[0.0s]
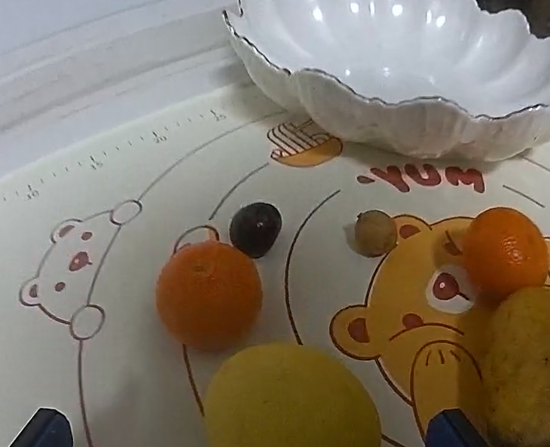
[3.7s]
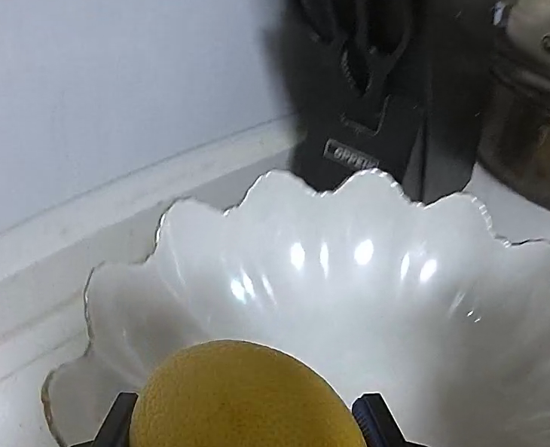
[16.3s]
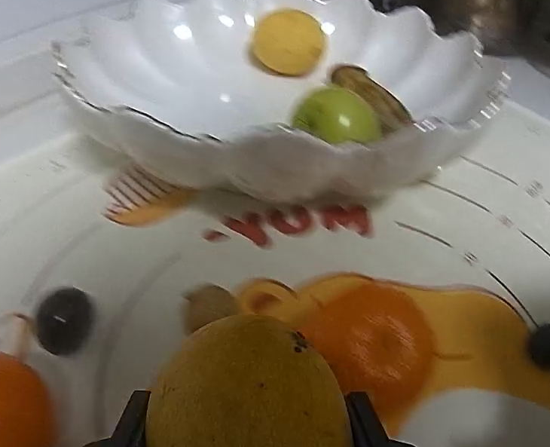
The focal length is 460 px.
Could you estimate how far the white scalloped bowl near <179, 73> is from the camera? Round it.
Depth: 14 in.
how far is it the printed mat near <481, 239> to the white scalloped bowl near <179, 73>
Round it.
Looks like 10 in.
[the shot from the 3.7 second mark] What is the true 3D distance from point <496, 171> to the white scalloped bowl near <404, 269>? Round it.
Around 10 in.
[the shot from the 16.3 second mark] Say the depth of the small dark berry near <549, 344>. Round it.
Around 7 in.
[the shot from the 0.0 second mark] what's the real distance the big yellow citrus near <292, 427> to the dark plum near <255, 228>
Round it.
Somewhere around 5 in.
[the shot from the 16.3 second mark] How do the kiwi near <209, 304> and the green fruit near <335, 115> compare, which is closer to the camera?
The kiwi sits closer.
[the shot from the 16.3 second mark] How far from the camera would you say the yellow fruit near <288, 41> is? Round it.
Somewhere near 13 in.
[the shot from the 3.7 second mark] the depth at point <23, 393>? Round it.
Roughly 9 in.
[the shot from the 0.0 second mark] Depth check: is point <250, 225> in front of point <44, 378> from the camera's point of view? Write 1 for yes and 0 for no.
0
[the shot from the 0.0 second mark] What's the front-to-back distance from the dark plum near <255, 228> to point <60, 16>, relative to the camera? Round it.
5 in more distance.
